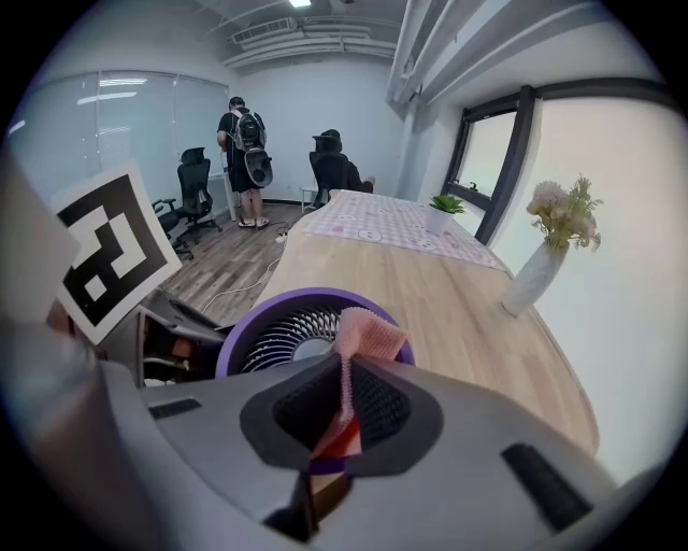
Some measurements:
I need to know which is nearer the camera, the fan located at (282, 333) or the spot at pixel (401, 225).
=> The fan located at (282, 333).
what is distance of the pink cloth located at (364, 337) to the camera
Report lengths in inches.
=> About 4.4in.
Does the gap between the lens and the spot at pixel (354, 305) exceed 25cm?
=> No.
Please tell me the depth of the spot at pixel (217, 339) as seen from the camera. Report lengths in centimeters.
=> About 10.8cm.
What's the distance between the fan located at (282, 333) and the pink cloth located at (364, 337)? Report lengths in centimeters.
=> About 8.2cm.
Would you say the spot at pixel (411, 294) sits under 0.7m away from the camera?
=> Yes.
